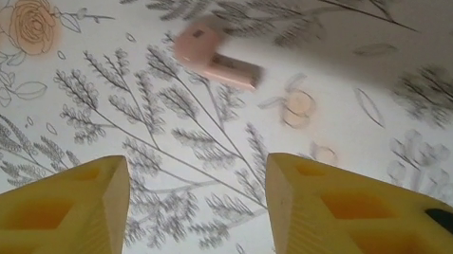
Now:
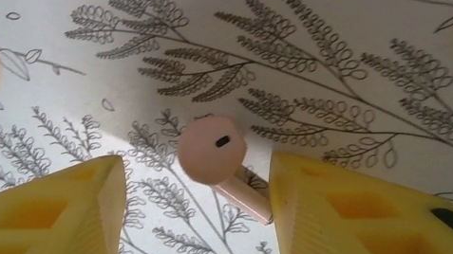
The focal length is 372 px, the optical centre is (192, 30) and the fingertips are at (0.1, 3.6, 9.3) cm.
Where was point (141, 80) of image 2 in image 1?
[149, 13]
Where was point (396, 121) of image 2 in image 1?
[316, 2]
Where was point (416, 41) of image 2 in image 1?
out of view
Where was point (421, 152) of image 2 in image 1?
[339, 22]
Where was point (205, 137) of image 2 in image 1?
[189, 36]
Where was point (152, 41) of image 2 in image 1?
out of view
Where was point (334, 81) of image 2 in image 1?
out of view
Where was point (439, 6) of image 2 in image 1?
out of view
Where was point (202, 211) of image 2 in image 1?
[203, 107]
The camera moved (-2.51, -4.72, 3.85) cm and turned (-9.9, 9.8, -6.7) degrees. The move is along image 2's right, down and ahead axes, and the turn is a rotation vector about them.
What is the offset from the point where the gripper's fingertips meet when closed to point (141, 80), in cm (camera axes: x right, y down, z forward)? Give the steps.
Match in image 1: (149, 13)
Lens distortion: small
With the camera's turn undone = (149, 13) rotated by (9.9, -9.8, 6.7) degrees = (87, -64)
Shift in y = -64 - 80 = -144 px
Pixels from centre = -64 - 30 = -94 px
Depth = (focal length × move down - pixels from centre × move ahead) / shift = (372 × (-4.72) - (-94) × 3.85) / (-144) = (-1755.84 - (-361.9)) / (-144) = -1393.94 / (-144) = 9.7 cm
Right of the camera = (x - centre x) × depth / focal length = (141 - 192) × 9.7 / 372 = -1.3 cm
Down from the camera = (y - centre y) × depth / focal length = (80 - 30) × 9.7 / 372 = 1.3 cm
Offset = (right, down, depth) - fingertips = (-1.3, 1.3, 9.7) - (0.1, 3.6, 9.3) = (-1.4, -2.3, 0.4) cm
Between the fingers? no
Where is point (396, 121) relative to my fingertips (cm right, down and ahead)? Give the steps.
Match in image 1: (316, 2)
Lens distortion: small
With the camera's turn undone = (316, 2) rotated by (9.9, -9.8, 6.7) degrees = (257, -51)
Shift in y = -51 - 121 = -172 px
Pixels from centre = -51 - 30 = -81 px
Depth = (focal length × move down - pixels from centre × move ahead) / shift = (372 × (-4.72) - (-81) × 3.85) / (-172) = (-1755.84 - (-311.85)) / (-172) = -1443.99 / (-172) = 8.4 cm
Right of the camera = (x - centre x) × depth / focal length = (396 - 192) × 8.4 / 372 = 4.6 cm
Down from the camera = (y - centre y) × depth / focal length = (121 - 30) × 8.4 / 372 = 2.1 cm
Offset = (right, down, depth) - fingertips = (4.6, 2.1, 8.4) - (0.1, 3.6, 9.3) = (4.5, -1.5, -0.9) cm
Between the fingers? maybe
